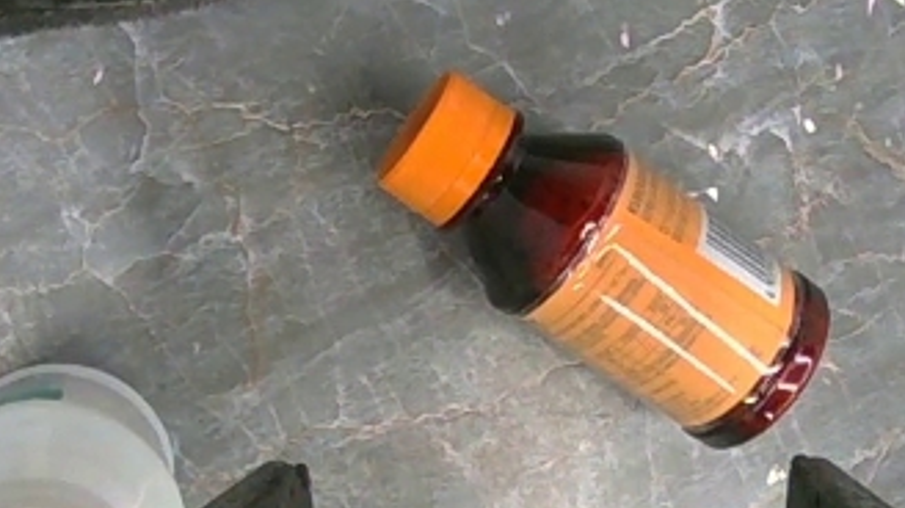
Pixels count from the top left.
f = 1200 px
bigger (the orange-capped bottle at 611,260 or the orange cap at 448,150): The orange-capped bottle
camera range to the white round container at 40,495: 167 mm
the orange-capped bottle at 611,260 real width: 40 mm
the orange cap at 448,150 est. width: 18 mm
